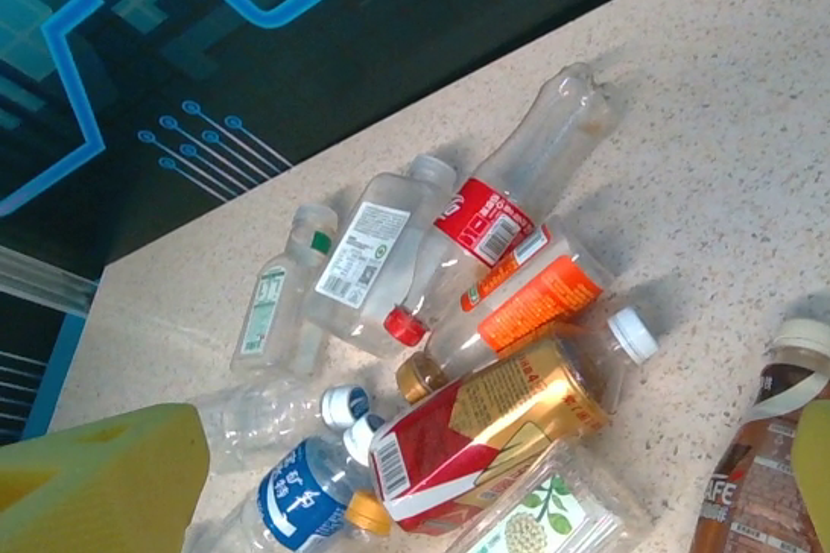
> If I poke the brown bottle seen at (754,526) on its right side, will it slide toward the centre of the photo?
yes
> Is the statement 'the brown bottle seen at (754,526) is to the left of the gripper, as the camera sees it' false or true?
false
